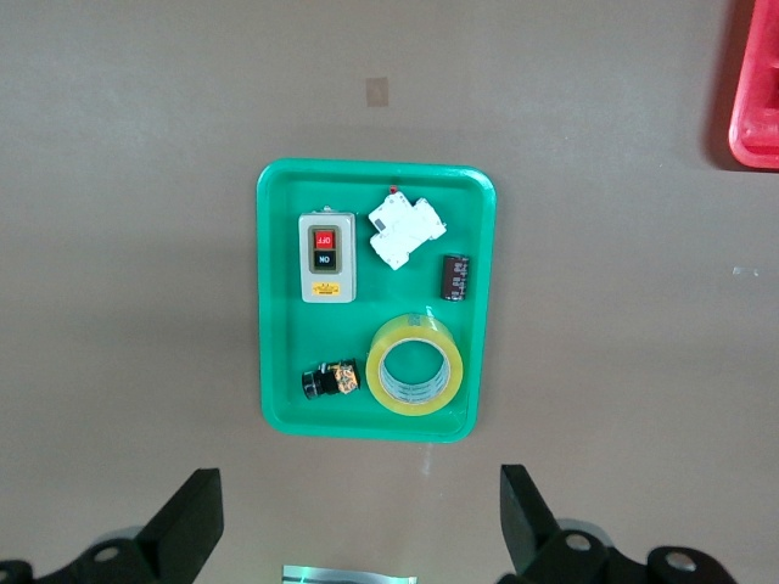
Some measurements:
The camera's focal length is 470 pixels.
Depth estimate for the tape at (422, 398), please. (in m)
0.554 meters

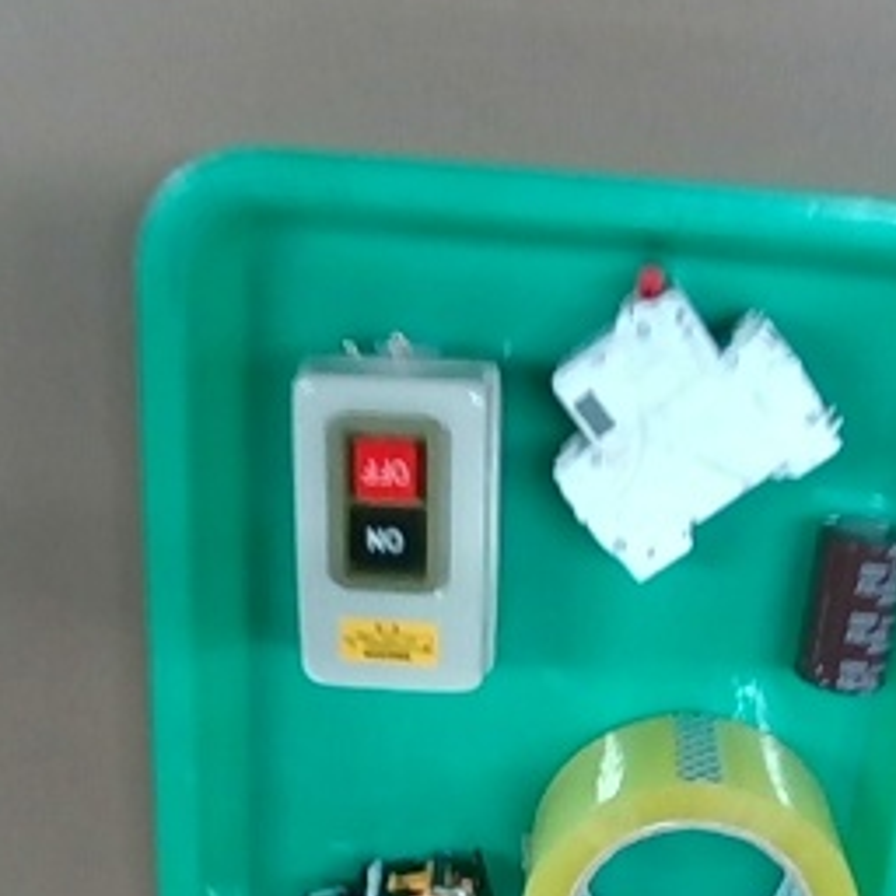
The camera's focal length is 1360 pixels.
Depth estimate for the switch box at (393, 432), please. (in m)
0.386 meters

